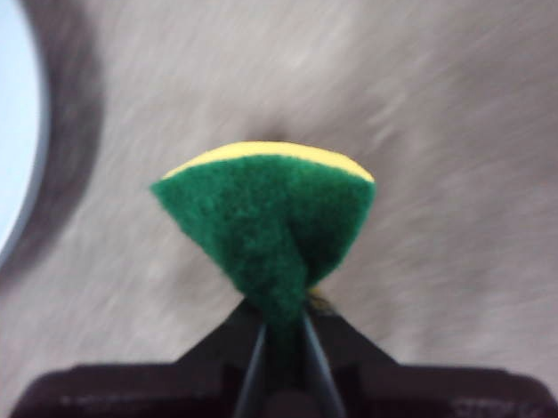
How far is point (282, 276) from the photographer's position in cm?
10.1

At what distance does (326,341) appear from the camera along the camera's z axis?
88mm

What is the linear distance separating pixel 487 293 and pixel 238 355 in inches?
4.41

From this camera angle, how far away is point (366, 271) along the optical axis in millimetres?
156

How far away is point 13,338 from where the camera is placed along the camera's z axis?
167 mm

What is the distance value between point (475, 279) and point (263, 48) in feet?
0.406

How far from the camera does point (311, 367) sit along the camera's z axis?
0.090 m

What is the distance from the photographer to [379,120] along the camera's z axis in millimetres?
159

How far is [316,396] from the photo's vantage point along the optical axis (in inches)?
3.39

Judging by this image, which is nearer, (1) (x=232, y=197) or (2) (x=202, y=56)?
(1) (x=232, y=197)

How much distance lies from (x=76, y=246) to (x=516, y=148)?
17.9 centimetres

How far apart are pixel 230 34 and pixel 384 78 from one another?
65mm

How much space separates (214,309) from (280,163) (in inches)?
3.31

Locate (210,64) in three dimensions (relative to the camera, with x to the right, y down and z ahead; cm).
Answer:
(-2.8, -5.9, 16.6)

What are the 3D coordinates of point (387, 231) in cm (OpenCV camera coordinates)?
(4.2, 0.9, 15.6)

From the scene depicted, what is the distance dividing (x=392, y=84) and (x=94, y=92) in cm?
12.2

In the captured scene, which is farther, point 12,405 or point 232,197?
point 12,405

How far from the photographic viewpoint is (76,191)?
168mm

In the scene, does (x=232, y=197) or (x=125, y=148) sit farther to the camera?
(x=125, y=148)

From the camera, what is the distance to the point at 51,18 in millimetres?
172

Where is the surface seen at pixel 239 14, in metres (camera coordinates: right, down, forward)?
(-0.016, -0.080, 0.166)
